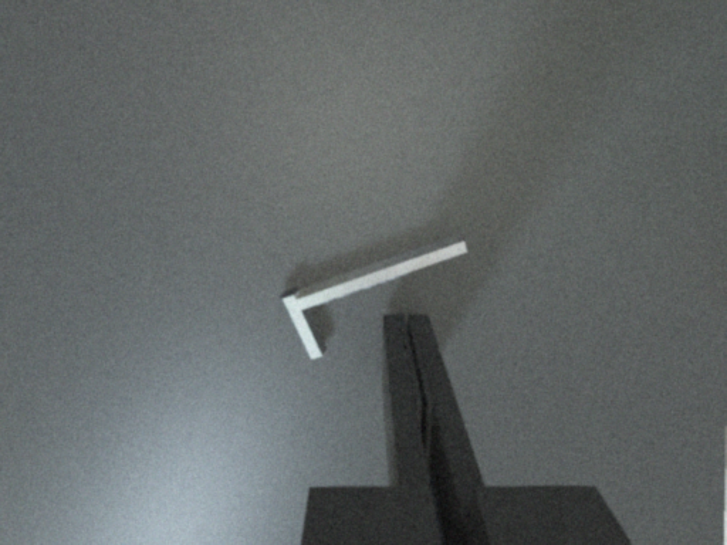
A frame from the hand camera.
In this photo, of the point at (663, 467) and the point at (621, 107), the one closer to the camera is the point at (621, 107).
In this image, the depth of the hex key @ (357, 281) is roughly 9.6 cm.
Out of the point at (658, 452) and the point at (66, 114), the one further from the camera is the point at (658, 452).
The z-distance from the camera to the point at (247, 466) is 12.1 cm.
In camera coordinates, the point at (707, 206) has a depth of 9.9 cm.
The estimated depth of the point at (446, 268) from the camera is 10.2 cm.
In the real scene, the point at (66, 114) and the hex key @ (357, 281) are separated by 7.0 cm, point to point.
